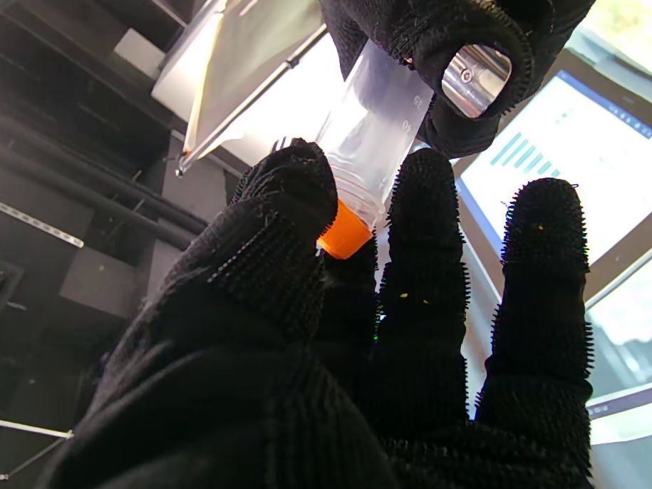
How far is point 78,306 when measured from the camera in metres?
2.04

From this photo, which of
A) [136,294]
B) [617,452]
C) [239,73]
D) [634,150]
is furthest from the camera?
[136,294]

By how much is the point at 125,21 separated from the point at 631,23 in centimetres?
346.8

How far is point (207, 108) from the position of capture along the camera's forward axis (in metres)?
1.62

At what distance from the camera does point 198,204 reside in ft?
9.06

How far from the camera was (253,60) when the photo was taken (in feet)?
5.11

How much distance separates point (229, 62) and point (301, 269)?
188.2 centimetres

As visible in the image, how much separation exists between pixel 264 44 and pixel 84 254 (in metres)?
1.55

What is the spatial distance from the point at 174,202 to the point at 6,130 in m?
0.99

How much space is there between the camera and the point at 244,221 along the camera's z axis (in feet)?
0.25

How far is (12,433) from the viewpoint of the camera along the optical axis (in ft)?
5.48

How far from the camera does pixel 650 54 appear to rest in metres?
0.52

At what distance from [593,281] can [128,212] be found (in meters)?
2.47

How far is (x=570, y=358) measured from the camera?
0.11m

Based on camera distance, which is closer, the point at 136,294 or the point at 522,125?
the point at 522,125

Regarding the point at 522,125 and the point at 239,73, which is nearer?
the point at 522,125

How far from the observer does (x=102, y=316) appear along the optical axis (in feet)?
6.95

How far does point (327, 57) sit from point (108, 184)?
5.870 feet

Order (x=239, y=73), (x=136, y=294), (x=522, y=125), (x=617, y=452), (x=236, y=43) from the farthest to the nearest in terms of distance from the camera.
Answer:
1. (x=136, y=294)
2. (x=236, y=43)
3. (x=239, y=73)
4. (x=522, y=125)
5. (x=617, y=452)

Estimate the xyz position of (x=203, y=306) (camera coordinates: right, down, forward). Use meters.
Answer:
(-0.021, 0.011, 0.067)

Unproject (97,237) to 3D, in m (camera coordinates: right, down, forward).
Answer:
(-1.381, -0.042, 2.326)

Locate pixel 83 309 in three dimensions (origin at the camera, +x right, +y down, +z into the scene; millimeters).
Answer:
(-1299, 348, 2060)

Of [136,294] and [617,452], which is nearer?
[617,452]
